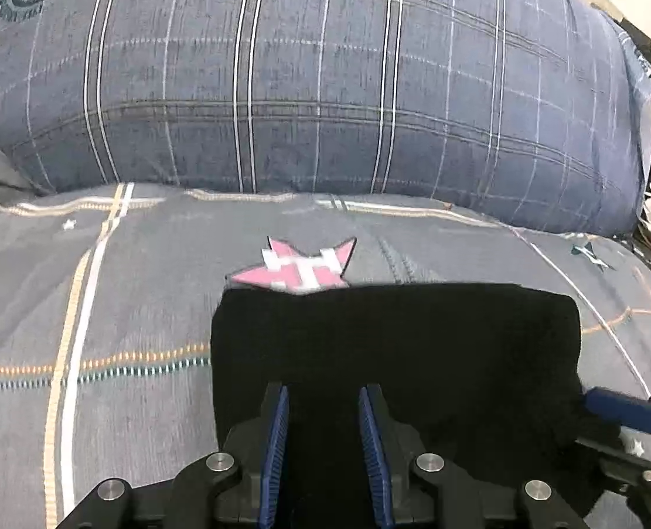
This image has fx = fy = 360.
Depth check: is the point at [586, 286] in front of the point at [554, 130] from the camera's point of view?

yes

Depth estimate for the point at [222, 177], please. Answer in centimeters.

Maybe 37.2 cm.

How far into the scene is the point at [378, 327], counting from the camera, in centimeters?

The depth is 15.4 cm.

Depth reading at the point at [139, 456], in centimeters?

That's 13.4 cm.

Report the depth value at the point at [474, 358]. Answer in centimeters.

15.0 cm, roughly.

